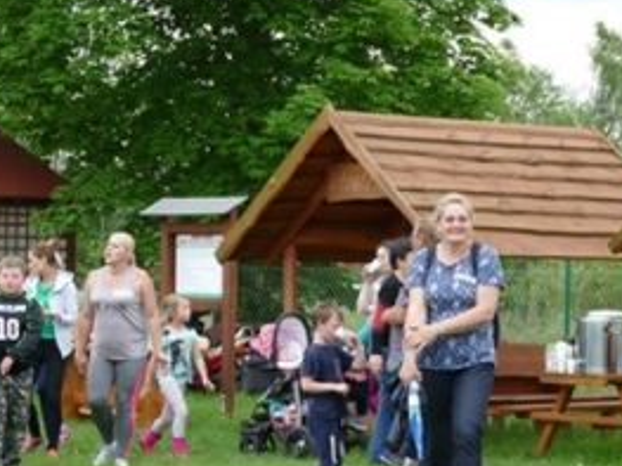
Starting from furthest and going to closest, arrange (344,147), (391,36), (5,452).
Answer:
(391,36)
(344,147)
(5,452)

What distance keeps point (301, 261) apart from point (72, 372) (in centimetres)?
300

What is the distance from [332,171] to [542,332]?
12.3 meters

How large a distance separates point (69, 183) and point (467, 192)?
43.7ft

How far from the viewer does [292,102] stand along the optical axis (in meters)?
29.3

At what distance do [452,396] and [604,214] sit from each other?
8.96m

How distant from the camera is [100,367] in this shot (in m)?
16.1

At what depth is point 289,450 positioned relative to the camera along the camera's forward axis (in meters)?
17.9

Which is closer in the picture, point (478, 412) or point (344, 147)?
point (478, 412)

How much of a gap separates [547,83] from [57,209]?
48154 millimetres

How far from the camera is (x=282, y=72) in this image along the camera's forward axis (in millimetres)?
31723

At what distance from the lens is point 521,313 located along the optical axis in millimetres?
33444

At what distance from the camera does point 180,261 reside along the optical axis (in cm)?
2437

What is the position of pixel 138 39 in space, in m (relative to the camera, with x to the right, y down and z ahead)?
(-2.53, -2.85, 30.33)

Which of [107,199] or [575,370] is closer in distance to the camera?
[575,370]

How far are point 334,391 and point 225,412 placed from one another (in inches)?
353

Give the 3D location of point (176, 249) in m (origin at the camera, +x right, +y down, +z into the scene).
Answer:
(-1.59, 0.20, 24.43)

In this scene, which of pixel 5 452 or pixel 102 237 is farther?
pixel 102 237

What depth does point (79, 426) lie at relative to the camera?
67.4 ft

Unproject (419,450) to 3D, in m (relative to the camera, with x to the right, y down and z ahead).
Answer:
(0.77, 1.54, 14.70)

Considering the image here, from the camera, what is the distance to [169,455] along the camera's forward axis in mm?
17771

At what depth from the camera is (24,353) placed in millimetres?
15120

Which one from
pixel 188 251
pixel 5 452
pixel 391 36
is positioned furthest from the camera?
pixel 391 36
